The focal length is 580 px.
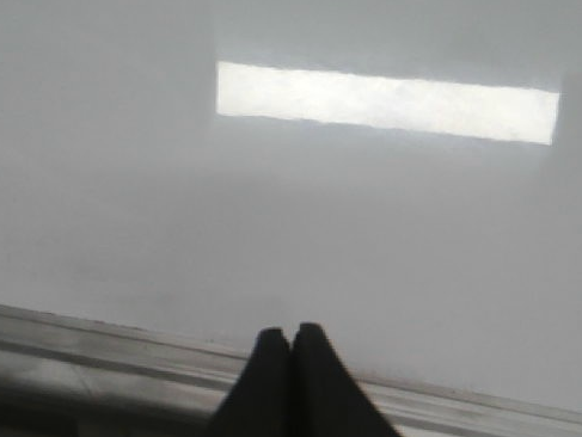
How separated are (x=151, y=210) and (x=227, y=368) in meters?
0.057

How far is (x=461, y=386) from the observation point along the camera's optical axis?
0.609 ft

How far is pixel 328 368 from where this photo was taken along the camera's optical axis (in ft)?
0.312

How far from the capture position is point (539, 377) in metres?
0.187

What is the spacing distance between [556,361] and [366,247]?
0.230 ft

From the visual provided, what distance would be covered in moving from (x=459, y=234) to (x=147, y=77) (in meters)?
0.117

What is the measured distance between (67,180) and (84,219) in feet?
0.045

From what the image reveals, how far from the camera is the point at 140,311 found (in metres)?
0.183

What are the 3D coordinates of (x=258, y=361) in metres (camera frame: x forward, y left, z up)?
(0.098, 0.005, -0.024)

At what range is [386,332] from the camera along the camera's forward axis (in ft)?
0.615

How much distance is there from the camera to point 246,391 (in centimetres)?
8.9

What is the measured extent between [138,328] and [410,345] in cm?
8.6

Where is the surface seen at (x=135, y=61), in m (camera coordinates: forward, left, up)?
(0.197, 0.052, 0.053)

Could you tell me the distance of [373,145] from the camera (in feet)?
0.647

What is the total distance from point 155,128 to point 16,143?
0.146ft

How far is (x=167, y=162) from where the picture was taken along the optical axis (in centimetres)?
19.3

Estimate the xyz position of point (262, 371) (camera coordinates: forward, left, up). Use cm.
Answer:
(9.4, 0.5, -2.5)

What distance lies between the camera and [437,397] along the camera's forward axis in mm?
190
